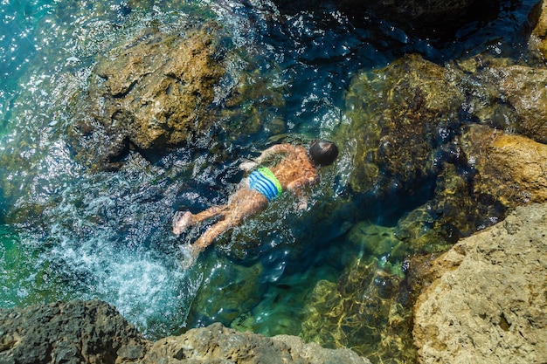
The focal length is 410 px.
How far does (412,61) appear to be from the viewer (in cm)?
593

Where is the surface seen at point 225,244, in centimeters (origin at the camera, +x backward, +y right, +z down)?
(-524, -61, 81)

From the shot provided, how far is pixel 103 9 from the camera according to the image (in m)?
7.34

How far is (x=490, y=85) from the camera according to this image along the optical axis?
5730 millimetres

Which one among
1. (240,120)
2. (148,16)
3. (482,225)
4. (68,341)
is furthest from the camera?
(148,16)

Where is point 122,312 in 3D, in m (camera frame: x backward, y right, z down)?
(-5.09, -1.88, 1.64)

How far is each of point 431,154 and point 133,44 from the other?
15.6 feet

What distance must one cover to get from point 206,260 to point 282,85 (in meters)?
2.82

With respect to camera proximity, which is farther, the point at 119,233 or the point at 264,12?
the point at 264,12

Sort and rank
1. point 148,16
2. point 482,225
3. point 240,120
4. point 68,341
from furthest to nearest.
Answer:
point 148,16 → point 240,120 → point 482,225 → point 68,341

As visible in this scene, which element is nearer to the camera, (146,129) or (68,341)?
(68,341)

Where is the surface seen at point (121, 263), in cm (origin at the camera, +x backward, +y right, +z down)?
(-542, -203, 108)

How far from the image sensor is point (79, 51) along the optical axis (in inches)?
273

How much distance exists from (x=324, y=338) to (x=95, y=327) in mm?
2644

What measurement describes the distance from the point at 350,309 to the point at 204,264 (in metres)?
1.93

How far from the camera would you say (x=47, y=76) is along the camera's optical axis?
6832 millimetres

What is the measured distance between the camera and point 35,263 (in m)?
5.50

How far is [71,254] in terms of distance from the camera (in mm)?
5477

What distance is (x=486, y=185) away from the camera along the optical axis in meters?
4.98

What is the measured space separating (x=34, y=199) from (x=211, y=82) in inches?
121

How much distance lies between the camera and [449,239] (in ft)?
16.5

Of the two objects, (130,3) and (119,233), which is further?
(130,3)

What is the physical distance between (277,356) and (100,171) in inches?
152
